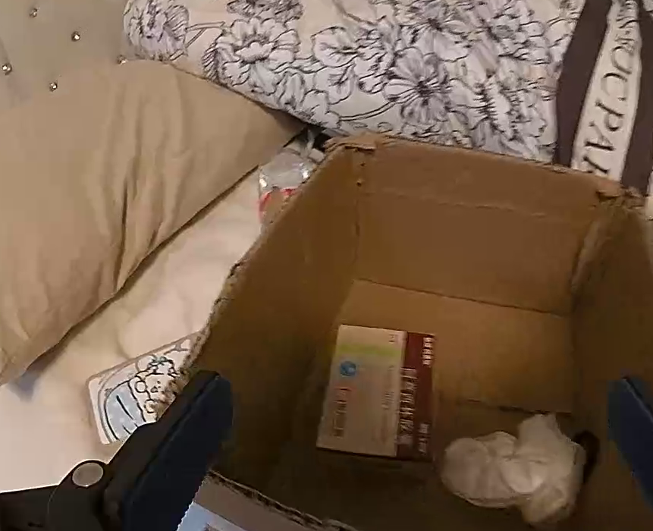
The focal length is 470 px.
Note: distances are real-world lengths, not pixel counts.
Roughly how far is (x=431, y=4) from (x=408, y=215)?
285mm

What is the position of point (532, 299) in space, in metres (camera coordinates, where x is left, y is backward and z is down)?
(-0.173, -0.367, 0.030)

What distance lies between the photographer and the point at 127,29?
0.64 meters

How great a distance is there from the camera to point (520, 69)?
43.3cm

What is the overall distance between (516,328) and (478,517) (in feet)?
0.56

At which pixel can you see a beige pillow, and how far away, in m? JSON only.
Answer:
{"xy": [58, 195], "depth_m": 0.413}

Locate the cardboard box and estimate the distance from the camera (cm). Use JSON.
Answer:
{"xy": [460, 210], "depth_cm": 33.7}

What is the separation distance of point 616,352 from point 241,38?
51.8 cm

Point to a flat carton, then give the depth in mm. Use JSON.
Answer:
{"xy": [378, 391], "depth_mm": 301}

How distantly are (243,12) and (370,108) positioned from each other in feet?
0.73

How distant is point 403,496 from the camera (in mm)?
272

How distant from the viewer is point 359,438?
27.6 centimetres

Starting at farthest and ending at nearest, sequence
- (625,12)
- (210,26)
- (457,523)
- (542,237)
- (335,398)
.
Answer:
(210,26)
(625,12)
(542,237)
(335,398)
(457,523)

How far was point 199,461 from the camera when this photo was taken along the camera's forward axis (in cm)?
9.4

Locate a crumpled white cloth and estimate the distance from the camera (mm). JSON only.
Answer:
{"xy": [513, 464], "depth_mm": 248}

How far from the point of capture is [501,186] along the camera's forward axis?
31.1cm

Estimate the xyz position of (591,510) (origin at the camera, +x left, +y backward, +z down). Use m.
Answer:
(-0.153, -0.225, 0.155)

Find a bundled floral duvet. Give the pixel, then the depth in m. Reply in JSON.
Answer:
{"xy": [437, 13], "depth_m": 0.457}

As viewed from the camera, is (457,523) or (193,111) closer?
(457,523)

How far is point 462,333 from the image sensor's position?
36.9 centimetres

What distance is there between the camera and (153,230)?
466mm

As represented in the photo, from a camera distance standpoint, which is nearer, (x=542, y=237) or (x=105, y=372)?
(x=542, y=237)
